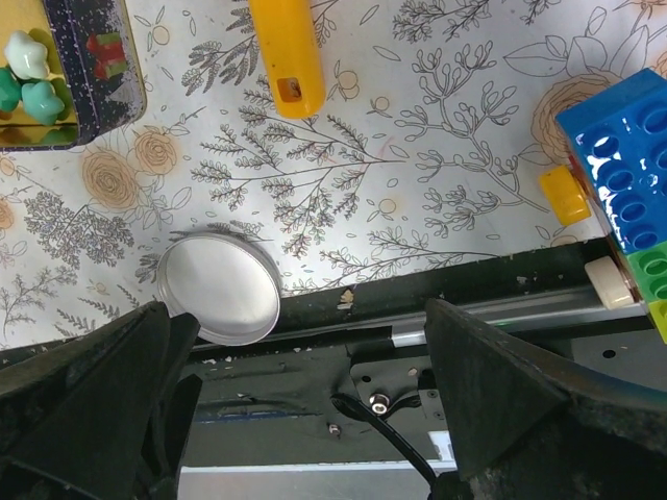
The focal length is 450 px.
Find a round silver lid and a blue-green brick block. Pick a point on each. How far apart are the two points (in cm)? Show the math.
Round silver lid: pixel (220, 286), depth ≈ 30.3 cm
Blue-green brick block: pixel (648, 199), depth ≈ 16.9 cm
Offset across the image ≈ 19.0 cm
Depth offset = 30.3 - 16.9 = 13.4 cm
Total distance = √(offset across the image² + depth offset²) = √(19.0² + 13.4²) = 23.2 cm
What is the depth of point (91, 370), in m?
0.095
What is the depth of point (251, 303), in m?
0.303
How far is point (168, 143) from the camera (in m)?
0.261
